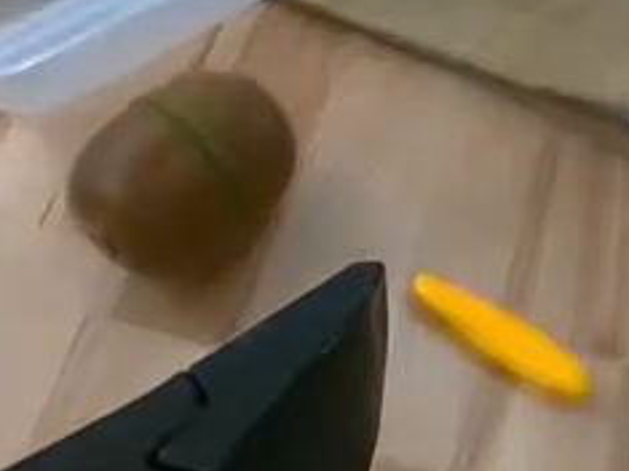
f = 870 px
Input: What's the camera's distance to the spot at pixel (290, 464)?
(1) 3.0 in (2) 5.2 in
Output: 1
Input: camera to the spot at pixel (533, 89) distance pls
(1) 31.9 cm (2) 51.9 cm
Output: 1
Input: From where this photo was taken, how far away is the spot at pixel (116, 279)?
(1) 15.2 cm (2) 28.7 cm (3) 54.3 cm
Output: 2
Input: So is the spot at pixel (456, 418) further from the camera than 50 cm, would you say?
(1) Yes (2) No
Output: 2
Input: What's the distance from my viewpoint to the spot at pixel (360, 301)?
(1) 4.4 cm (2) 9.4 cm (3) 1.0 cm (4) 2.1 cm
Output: 2
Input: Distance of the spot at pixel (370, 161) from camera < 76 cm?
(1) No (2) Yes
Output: 2
